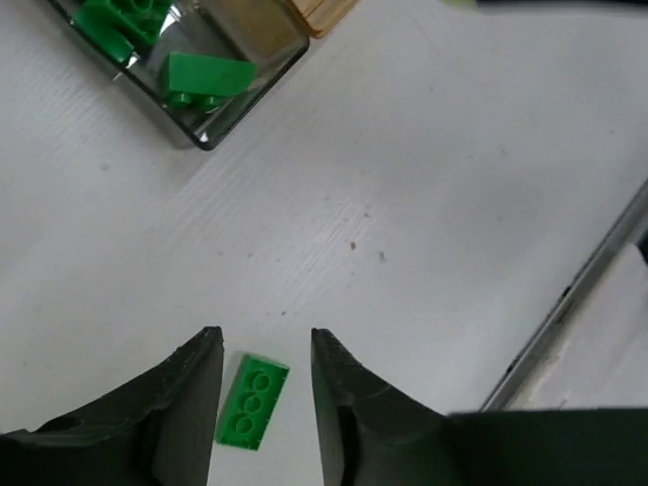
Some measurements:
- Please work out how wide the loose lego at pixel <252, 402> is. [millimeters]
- 35 millimeters
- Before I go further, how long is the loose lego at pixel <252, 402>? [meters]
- 0.067 meters
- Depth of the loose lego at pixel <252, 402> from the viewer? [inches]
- 12.6 inches
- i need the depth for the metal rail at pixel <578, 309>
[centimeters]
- 44.4 centimeters
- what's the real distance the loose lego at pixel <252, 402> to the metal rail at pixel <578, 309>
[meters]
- 0.338 meters
